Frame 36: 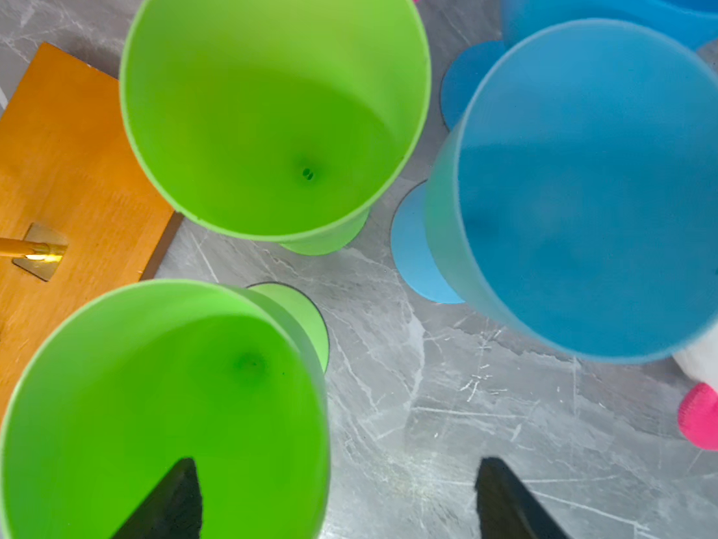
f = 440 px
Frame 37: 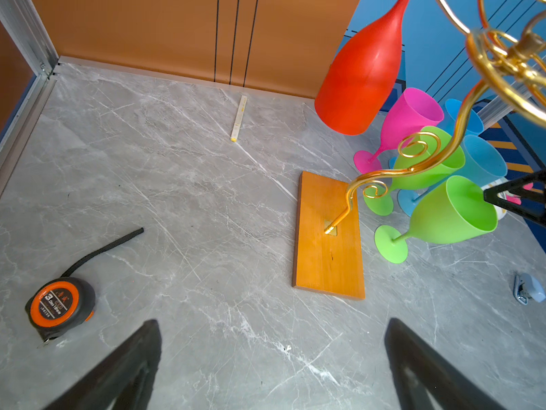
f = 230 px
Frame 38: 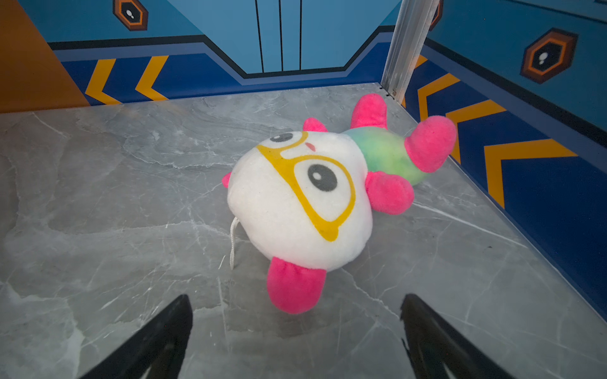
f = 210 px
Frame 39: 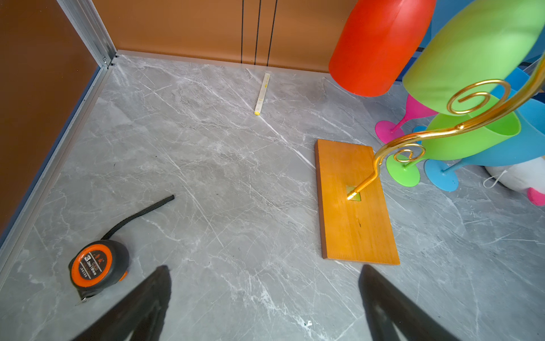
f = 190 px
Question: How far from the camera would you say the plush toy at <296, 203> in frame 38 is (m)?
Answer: I'd say 0.134 metres.

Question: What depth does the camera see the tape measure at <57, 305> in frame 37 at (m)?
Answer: Its depth is about 0.261 metres.

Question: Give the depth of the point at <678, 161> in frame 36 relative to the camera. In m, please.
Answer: The camera is 0.139 metres from the point at <678, 161> in frame 36.

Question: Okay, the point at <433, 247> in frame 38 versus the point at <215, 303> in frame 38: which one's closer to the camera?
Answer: That's the point at <215, 303> in frame 38.

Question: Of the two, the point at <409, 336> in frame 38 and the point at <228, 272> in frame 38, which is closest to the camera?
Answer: It looks like the point at <409, 336> in frame 38 is nearer.

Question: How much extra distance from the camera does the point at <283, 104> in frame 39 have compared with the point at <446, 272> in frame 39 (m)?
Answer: My estimate is 0.132 metres.

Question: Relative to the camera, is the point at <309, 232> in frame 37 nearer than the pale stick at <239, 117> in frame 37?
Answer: yes

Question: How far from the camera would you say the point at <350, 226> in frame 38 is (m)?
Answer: Maybe 0.137 metres.

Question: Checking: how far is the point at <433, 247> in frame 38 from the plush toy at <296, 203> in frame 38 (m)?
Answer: approx 0.147 metres

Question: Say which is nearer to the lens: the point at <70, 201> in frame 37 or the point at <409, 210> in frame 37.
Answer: Closer: the point at <70, 201> in frame 37

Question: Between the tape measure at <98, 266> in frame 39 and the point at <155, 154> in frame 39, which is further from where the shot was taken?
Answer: The point at <155, 154> in frame 39, I'd say.

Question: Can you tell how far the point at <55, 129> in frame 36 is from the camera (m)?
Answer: It's 0.249 metres away.

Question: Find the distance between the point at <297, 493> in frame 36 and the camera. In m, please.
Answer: Roughly 0.138 metres from the viewpoint.

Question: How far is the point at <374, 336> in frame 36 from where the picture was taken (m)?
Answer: It's roughly 0.278 metres from the lens.

